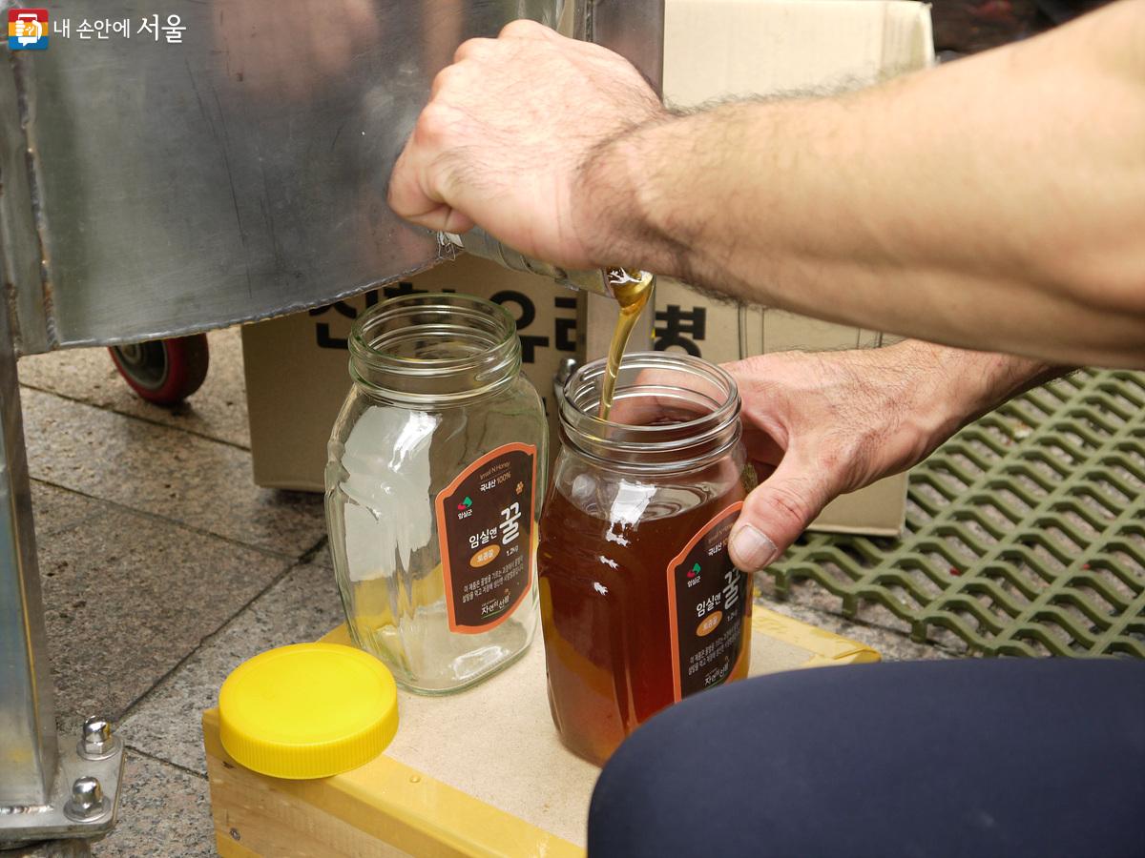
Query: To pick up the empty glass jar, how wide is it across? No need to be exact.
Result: 4 in
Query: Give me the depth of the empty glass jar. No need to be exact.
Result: 35 in
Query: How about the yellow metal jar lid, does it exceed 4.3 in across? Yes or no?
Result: no
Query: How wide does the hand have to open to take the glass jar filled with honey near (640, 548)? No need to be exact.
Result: 4 in
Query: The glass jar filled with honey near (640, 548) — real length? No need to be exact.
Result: 7 in
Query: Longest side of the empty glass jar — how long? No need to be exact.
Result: 7 in
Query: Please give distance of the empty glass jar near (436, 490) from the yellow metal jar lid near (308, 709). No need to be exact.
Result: 4 in
